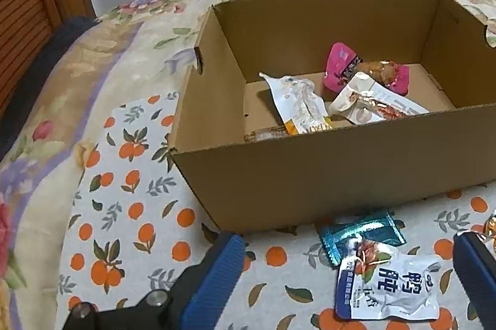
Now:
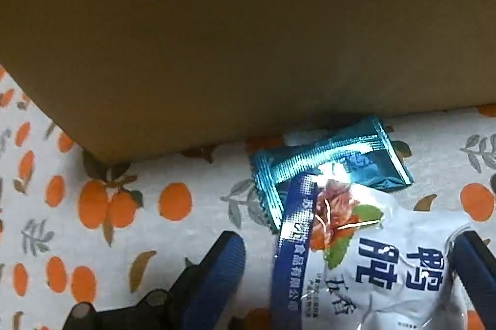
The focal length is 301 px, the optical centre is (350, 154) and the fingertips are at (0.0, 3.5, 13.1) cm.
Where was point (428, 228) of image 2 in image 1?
[415, 263]
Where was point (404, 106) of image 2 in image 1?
[402, 198]
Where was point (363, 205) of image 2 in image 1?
[381, 252]
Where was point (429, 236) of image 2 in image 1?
[415, 267]
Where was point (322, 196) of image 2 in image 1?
[361, 248]
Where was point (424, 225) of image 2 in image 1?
[413, 262]
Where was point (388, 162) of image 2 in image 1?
[392, 231]
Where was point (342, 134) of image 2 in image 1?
[367, 218]
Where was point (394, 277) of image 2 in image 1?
[396, 286]
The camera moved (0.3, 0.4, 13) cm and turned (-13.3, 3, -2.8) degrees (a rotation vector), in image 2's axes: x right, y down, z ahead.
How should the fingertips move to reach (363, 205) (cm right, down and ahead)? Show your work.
Same point in image 1: (381, 252)
Lens distortion: too large to triangulate
Estimated depth ~ 12.1 cm
Right of the camera = (x - centre x) * depth / focal length = (363 - 350) * 12.1 / 301 = 0.5 cm
Down from the camera = (y - centre y) * depth / focal length = (205 - 154) * 12.1 / 301 = 2.1 cm
Offset = (right, down, depth) - fingertips = (0.5, 2.1, 12.1) - (0.0, 3.5, 13.1) = (0.5, -1.4, -1.0) cm
Would closing now pinch that exact spot? maybe
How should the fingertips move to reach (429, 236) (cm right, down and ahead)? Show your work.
Same point in image 1: (415, 267)
Lens distortion: too large to triangulate
Estimated depth ~ 11.7 cm
Right of the camera ~ 3.2 cm
Down from the camera ~ 3.4 cm
Offset = (right, down, depth) - fingertips = (3.2, 3.4, 11.7) - (0.0, 3.5, 13.1) = (3.2, -0.1, -1.4) cm
Would closing now pinch that exact spot? maybe
